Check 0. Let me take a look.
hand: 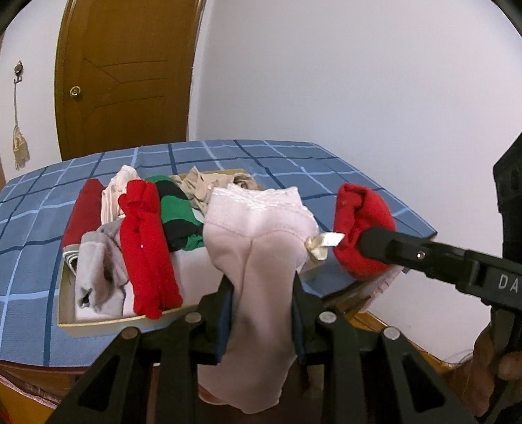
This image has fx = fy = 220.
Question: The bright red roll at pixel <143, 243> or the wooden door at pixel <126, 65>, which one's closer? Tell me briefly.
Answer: The bright red roll, it seems.

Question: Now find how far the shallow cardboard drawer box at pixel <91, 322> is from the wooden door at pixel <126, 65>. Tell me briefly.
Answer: roughly 133.6 centimeters

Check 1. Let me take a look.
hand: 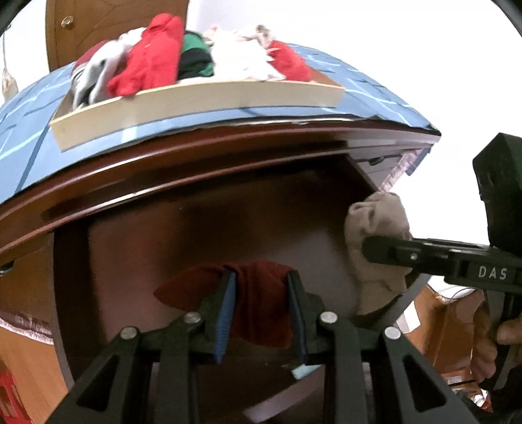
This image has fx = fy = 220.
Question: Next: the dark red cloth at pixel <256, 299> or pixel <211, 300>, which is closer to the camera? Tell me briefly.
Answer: Pixel <211, 300>, I think.

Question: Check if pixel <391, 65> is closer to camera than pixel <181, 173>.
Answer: No

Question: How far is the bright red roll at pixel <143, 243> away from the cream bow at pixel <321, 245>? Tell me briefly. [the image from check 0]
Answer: Somewhere around 16.2 centimeters.

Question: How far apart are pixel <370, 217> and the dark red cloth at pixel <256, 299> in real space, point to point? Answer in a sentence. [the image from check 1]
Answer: That's roughly 10.0 centimeters.

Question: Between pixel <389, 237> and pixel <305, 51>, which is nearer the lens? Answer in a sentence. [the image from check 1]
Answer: That would be pixel <389, 237>.

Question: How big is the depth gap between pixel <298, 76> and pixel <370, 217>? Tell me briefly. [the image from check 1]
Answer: 8.5 centimeters more distance.

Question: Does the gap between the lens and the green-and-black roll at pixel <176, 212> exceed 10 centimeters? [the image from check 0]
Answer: Yes

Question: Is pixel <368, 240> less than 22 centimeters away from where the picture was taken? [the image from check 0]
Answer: Yes

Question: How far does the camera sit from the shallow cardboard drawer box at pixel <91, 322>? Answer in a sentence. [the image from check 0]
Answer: I'd say 12.7 centimeters.

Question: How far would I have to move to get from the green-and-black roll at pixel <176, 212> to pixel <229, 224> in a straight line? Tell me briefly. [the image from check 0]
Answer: Close to 16.5 centimeters.

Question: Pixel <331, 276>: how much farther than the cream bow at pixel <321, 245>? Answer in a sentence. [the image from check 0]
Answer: It's 14.5 centimeters deeper.

